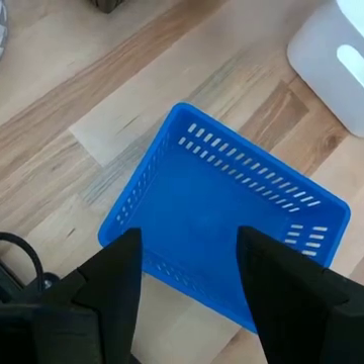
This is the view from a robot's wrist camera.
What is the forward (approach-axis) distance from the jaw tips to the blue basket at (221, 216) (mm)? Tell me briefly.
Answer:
Approximately 159 mm.
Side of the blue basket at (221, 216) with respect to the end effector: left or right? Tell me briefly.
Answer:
Right, judging by the image.
